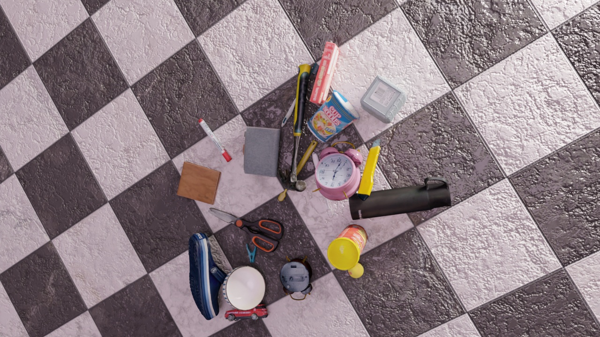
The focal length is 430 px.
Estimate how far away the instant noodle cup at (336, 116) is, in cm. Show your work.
Edges: (311, 133), (349, 101)
Actual size across the line of sight ≈ 12.4 cm
Size in the image = √((349 - 311)² + (133 - 101)²) = 50 px
Depth = focal length × actual size / size in the image = 430 × 12.4 / 50 = 106.6 cm
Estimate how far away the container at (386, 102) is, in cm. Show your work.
Edges: (367, 88), (399, 110)
Actual size across the line of sight ≈ 9.4 cm
Size in the image = √((399 - 367)² + (110 - 88)²) = 39 px
Depth = focal length × actual size / size in the image = 430 × 9.4 / 39 = 103.6 cm
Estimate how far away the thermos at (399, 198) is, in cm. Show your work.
Edges: (350, 208), (449, 190)
Actual size across the line of sight ≈ 25.2 cm
Size in the image = √((449 - 350)² + (208 - 190)²) = 101 px
Depth = focal length × actual size / size in the image = 430 × 25.2 / 101 = 107.3 cm
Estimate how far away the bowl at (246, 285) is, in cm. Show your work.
Edges: (243, 266), (243, 310)
Actual size across the line of sight ≈ 12.1 cm
Size in the image = 310 - 266 = 44 px
Depth = focal length × actual size / size in the image = 430 × 12.1 / 44 = 118.2 cm
